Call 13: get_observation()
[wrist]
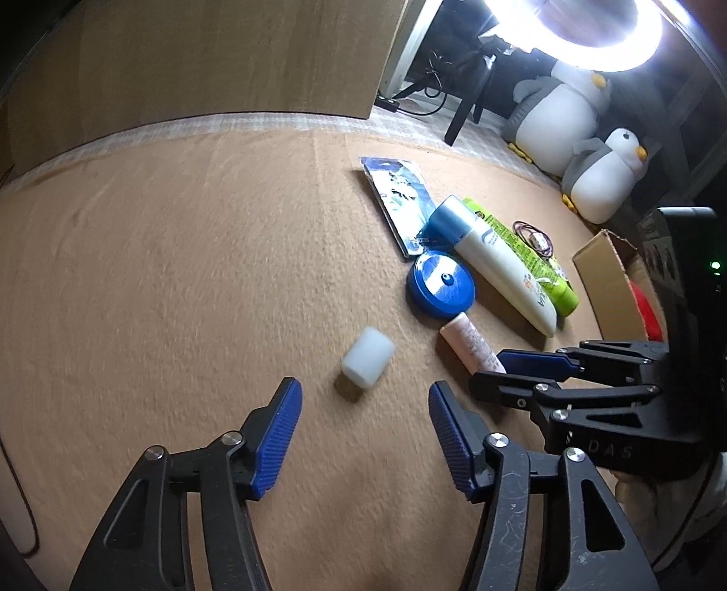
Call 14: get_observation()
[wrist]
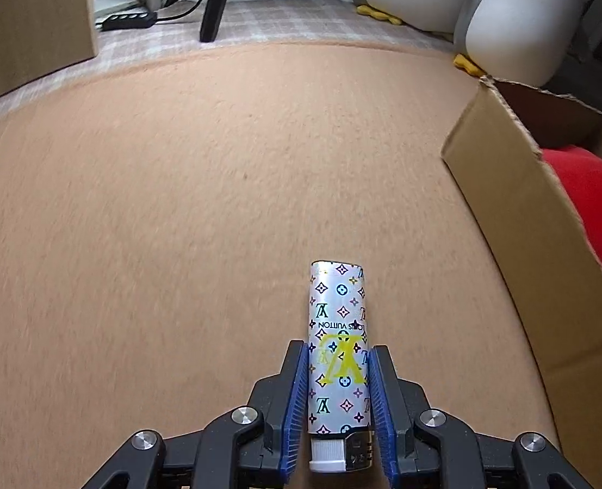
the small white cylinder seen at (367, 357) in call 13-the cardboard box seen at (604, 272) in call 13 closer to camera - The small white cylinder
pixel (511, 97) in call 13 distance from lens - 378 mm
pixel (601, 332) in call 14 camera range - 92 mm
